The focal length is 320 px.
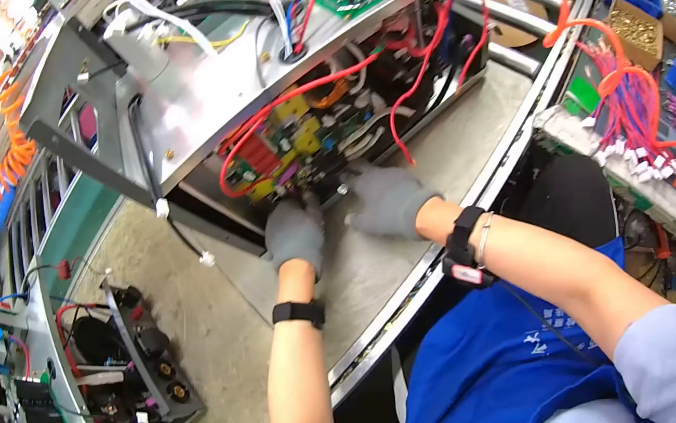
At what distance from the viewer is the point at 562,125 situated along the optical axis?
40.0 centimetres

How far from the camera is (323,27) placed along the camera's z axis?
269mm

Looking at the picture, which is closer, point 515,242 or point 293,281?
point 515,242

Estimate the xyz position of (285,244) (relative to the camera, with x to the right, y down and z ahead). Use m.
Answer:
(-0.065, 0.041, 0.389)

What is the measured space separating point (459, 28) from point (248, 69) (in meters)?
0.376

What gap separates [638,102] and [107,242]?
1170 mm

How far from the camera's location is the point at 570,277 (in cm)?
23.2

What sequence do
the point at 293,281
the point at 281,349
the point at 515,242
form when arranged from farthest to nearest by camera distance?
the point at 293,281 > the point at 281,349 > the point at 515,242

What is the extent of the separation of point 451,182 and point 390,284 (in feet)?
0.575

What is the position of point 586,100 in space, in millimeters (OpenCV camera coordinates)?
(415, -177, 393)

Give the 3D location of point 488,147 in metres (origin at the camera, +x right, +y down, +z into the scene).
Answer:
(0.236, -0.098, 0.458)

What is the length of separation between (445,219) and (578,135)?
0.942 feet

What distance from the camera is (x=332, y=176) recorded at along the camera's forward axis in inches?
18.50

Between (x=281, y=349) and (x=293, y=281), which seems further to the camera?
(x=293, y=281)

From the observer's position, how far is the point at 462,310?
49.5 cm

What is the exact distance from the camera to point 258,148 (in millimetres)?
329

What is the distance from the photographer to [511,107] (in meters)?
0.467

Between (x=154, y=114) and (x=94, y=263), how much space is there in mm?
587

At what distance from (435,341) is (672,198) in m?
0.478

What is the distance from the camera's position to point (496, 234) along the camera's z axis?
29.2 cm

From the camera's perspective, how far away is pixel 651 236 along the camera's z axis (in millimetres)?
535

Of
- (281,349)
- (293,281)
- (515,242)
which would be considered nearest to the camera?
(515,242)
